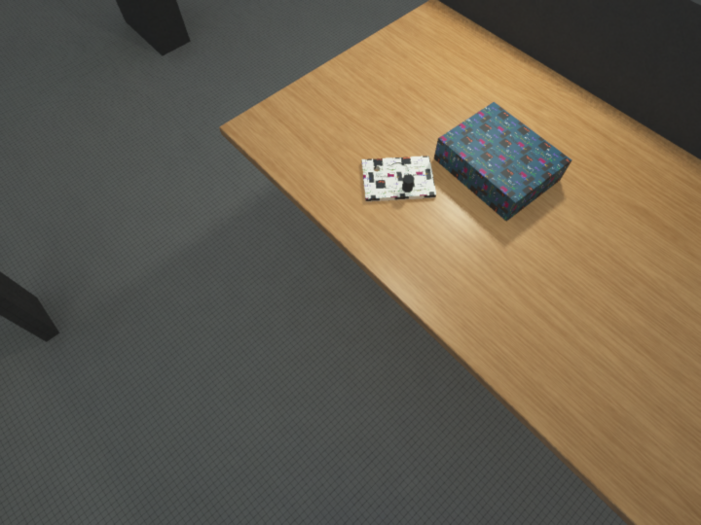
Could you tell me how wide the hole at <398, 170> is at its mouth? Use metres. 0.050 meters
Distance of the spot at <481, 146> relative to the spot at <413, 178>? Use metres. 0.184 meters
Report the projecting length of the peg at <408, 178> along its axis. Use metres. 0.037 meters
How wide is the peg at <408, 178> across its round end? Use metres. 0.027 meters
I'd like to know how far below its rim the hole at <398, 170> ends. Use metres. 0.004 meters
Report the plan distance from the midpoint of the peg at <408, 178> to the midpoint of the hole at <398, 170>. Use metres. 0.060 meters
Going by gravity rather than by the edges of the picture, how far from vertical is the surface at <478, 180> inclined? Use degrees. 1 degree
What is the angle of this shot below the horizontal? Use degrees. 61 degrees
